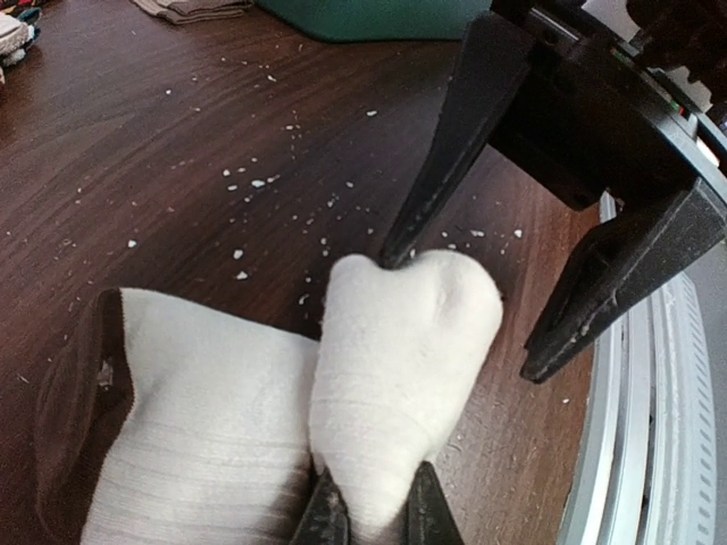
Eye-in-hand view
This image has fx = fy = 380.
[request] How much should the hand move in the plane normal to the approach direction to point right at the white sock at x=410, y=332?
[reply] Right: 0.008 m / up: 0.036 m.
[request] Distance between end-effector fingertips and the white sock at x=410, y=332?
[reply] About 0.041 m.
